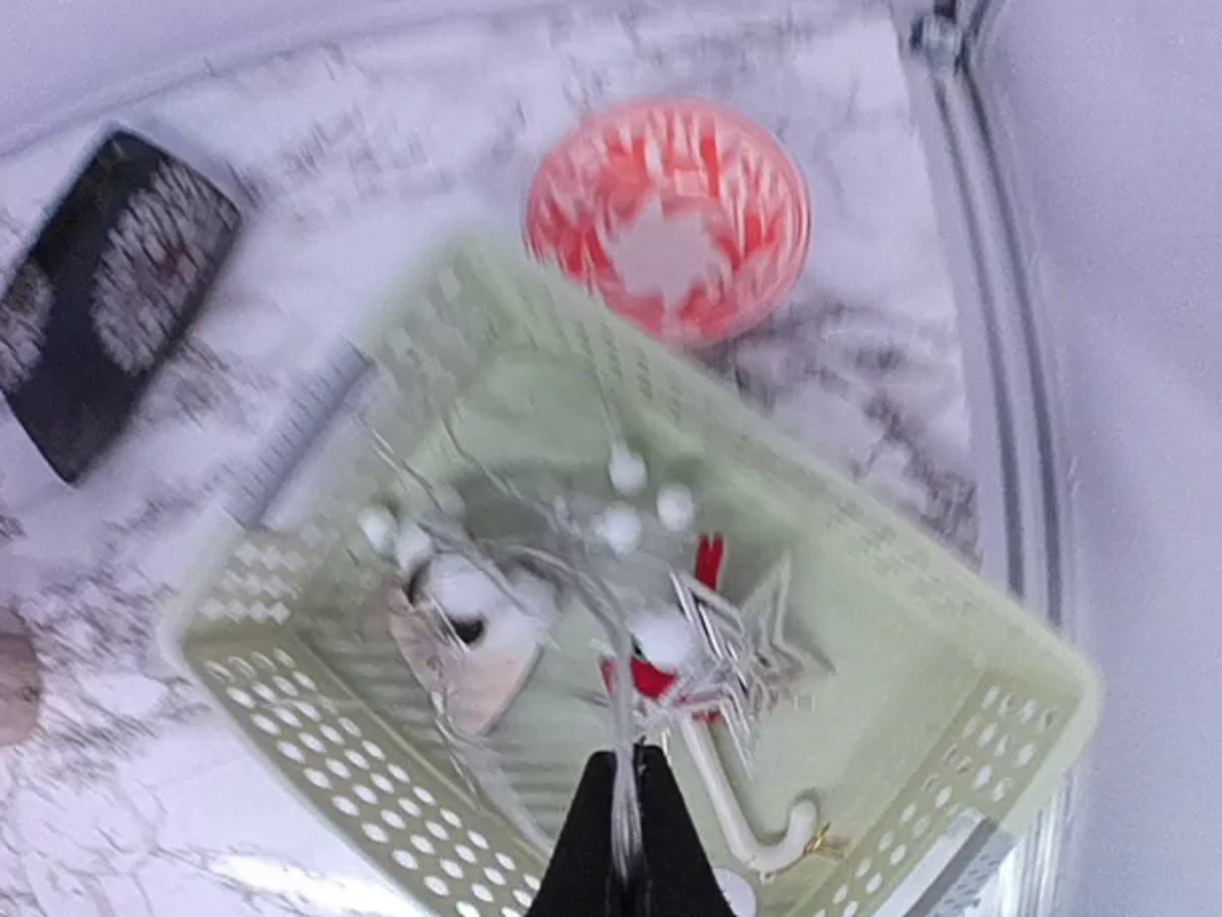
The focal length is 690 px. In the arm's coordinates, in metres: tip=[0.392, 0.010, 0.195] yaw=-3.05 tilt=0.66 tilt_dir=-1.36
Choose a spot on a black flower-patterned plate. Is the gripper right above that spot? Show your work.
Black flower-patterned plate: pixel (109, 284)
Going straight down, the gripper lands at: (663, 646)
Offset right in the picture ≈ -0.343 m
Offset up in the picture ≈ 0.198 m
Picture right, in the arm's axes = (cos(yaw), sin(yaw)) = (cos(-3.05), sin(-3.05)) = (-0.996, -0.091)
Picture up, in the arm's axes = (-sin(yaw), cos(yaw)) = (0.091, -0.996)
Move = offset right · picture right + offset up · picture up = -0.343 · (-0.996, -0.091) + 0.198 · (0.091, -0.996) = (0.360, -0.166) m
Target = tip + move = (0.392, 0.010) + (0.360, -0.166) = (0.752, -0.156) m
Length of the move = √(0.360² + (-0.166)²) = 0.396 m
Lined up (within 0.02 m)? 0.396 ≥ 0.02, so no
